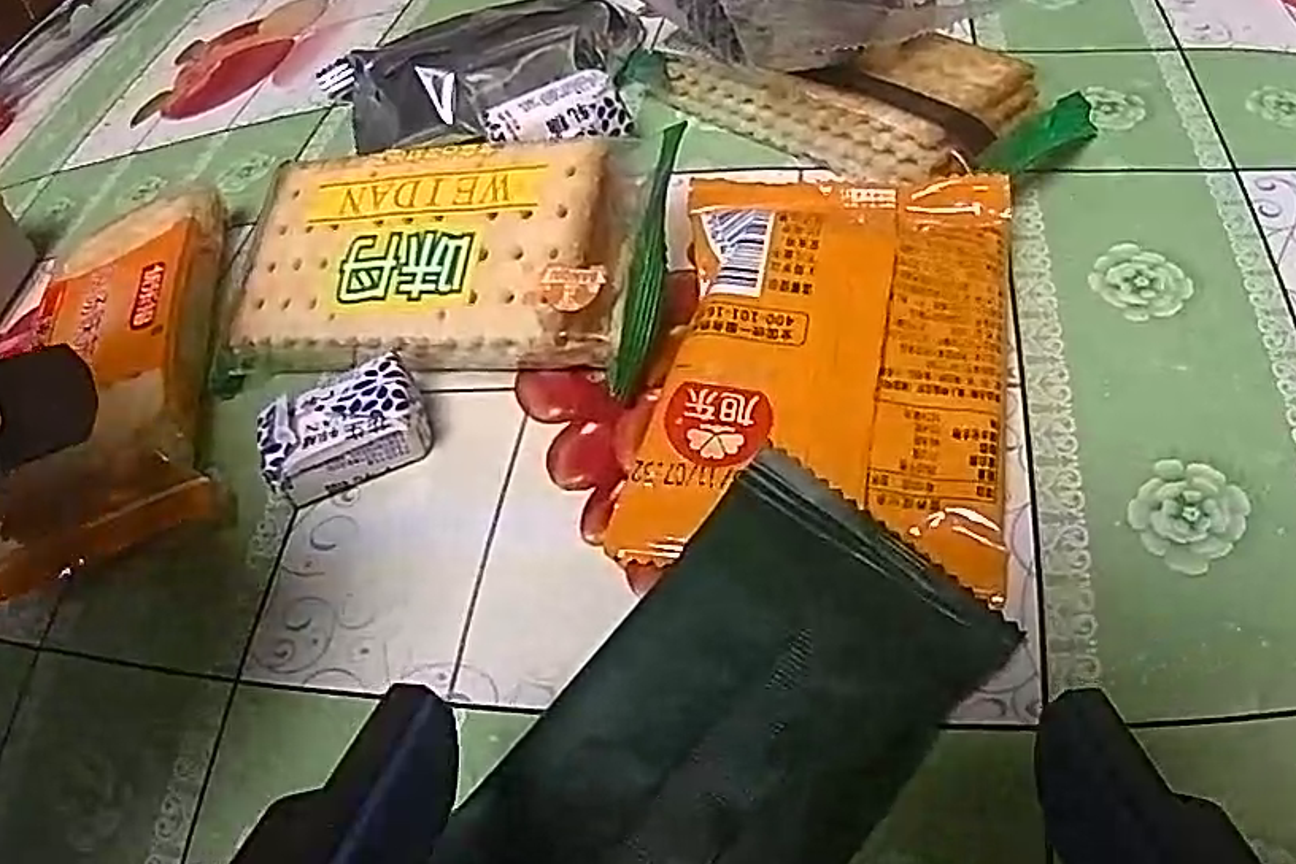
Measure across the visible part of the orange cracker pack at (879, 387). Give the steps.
Actual span ≈ 6.0 cm
Opposite edges: (662, 386), (1004, 389)
Apparent span = √((1004 - 662)² + (389 - 386)²) = 342 px
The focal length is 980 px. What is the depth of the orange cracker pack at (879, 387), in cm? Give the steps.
Depth = focal length × actual span / apparent span = 980 × 6.0 / 342 = 17.2 cm
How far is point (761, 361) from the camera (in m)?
0.170
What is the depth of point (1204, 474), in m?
0.160
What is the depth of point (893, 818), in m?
0.132
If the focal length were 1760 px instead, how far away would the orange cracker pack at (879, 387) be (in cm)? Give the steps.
Depth = focal length × actual span / apparent span = 1760 × 6.0 / 342 = 30.9 cm
